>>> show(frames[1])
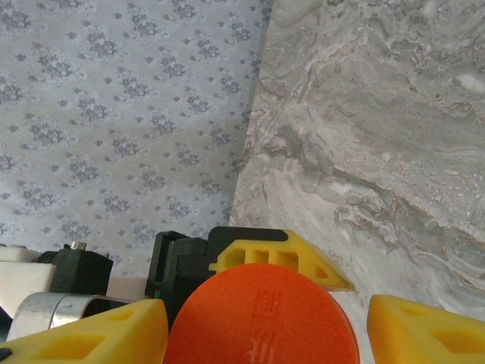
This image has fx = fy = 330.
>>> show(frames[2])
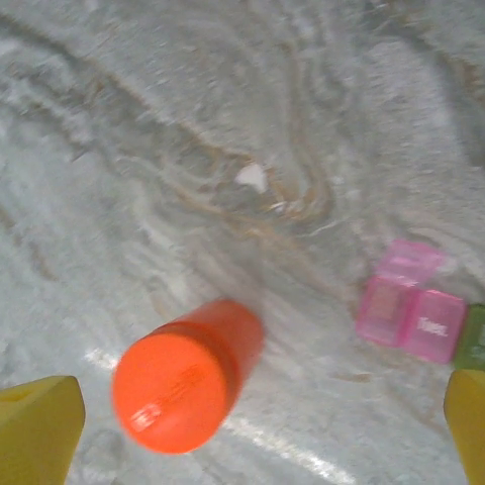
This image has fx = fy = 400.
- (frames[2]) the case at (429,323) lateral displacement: right: 9.9 cm
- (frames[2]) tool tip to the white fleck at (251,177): 19.5 cm
